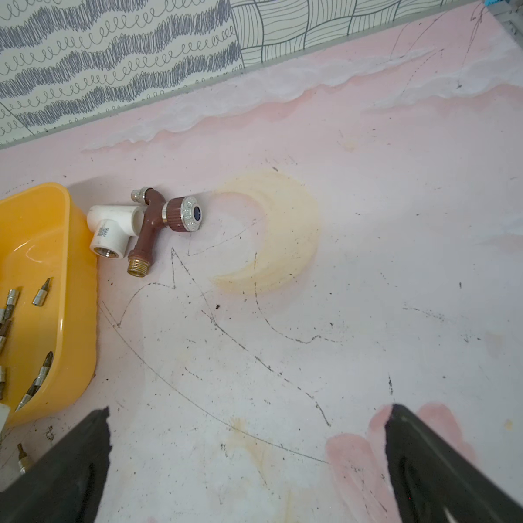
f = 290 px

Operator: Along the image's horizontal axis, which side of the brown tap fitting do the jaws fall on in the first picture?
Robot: right
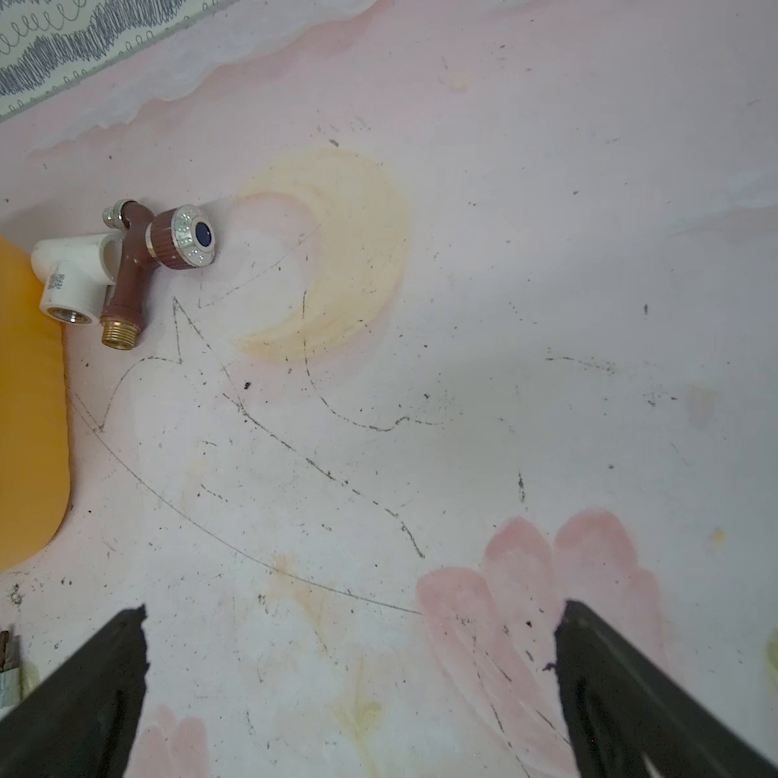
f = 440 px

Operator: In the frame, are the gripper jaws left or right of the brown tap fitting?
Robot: right
